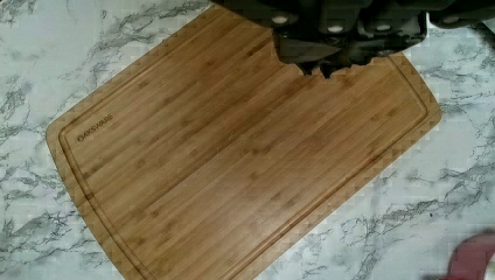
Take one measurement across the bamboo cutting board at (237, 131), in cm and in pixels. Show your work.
Real span ≈ 29.4 cm
Endpoints: (168, 38), (310, 229)
Apparent span = sqrt((310 - 168)^2 + (229 - 38)^2) = 238 px
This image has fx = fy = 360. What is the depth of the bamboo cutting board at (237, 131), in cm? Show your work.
Depth = focal length * real span / apparent span = 360 * 29.4 / 238 = 44.5 cm
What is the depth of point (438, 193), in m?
0.421
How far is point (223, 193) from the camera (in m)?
0.417
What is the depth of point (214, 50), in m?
0.456
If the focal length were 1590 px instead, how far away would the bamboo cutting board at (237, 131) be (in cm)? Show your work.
Depth = focal length * real span / apparent span = 1590 * 29.4 / 238 = 196.4 cm
